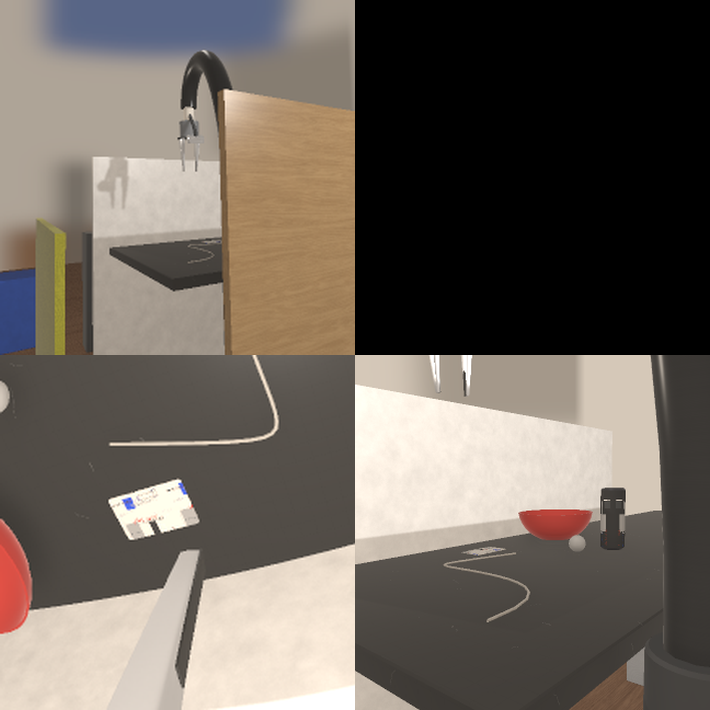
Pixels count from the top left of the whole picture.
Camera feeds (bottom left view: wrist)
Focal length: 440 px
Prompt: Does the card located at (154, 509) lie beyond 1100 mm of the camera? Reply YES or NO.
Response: NO

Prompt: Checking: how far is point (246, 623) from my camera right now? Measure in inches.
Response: I'd say 30.3 in.

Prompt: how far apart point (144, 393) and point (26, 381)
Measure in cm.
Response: ~12.7 cm

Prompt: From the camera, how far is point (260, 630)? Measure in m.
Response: It's 0.743 m away.

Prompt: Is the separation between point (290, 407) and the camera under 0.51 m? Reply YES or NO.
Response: YES

